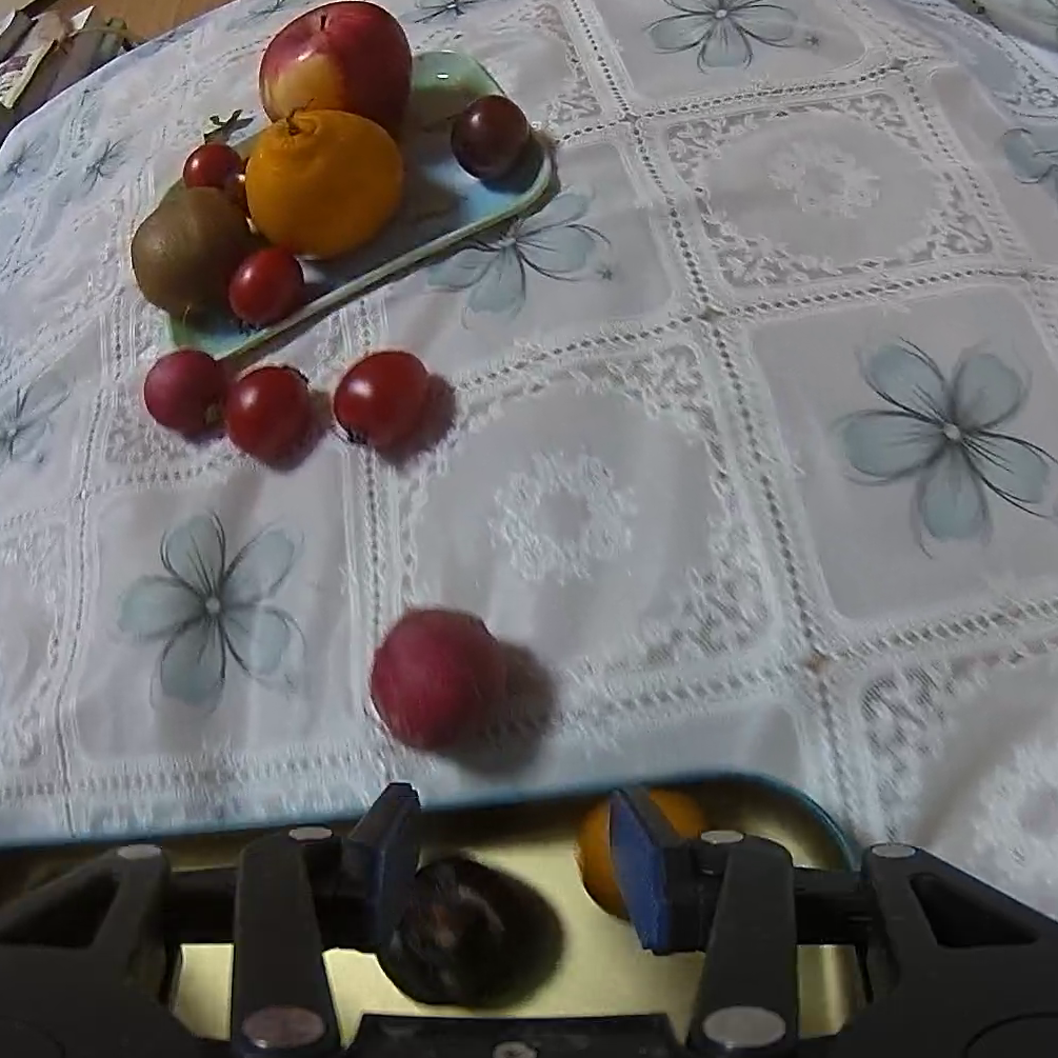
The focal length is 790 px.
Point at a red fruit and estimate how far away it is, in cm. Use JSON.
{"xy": [436, 687], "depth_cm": 21.5}
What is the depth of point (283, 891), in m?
0.080
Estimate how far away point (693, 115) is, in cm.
29.9
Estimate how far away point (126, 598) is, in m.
0.279
